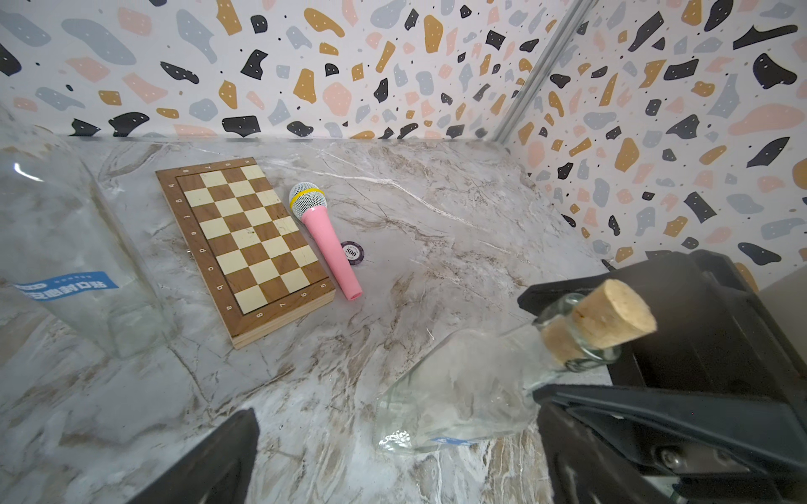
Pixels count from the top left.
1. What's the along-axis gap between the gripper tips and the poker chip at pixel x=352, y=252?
Along where the gripper points, the separation between its tips and the poker chip at pixel x=352, y=252 is 31.6cm.
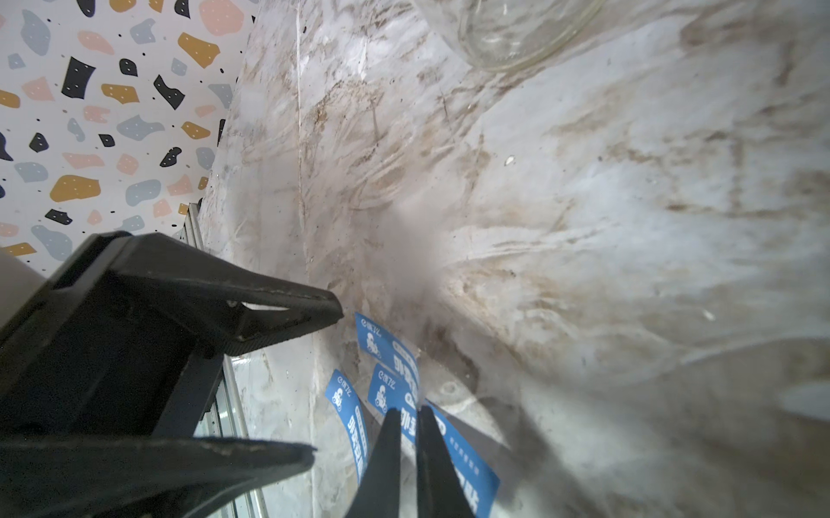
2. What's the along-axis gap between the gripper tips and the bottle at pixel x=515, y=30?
Along where the gripper points, the separation between its tips and the bottle at pixel x=515, y=30 is 8.9cm.
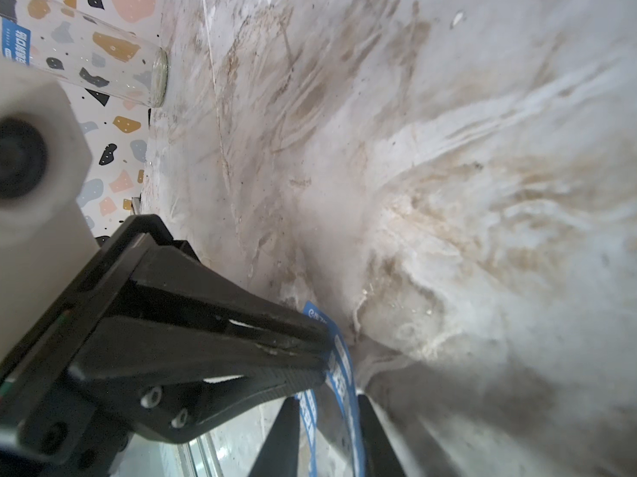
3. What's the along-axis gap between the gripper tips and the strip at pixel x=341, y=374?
Along where the gripper points, the separation between its tips and the strip at pixel x=341, y=374 is 1.9cm.
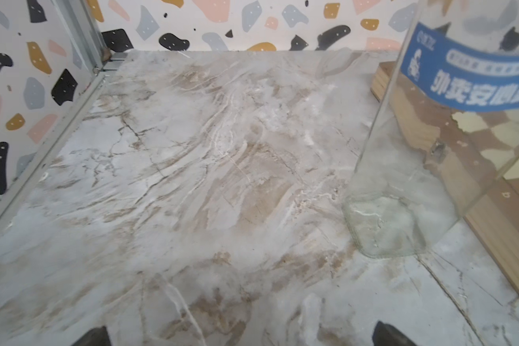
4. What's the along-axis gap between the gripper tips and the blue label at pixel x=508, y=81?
Along where the gripper points, the separation between its tips and the blue label at pixel x=508, y=81 is 3.6cm.
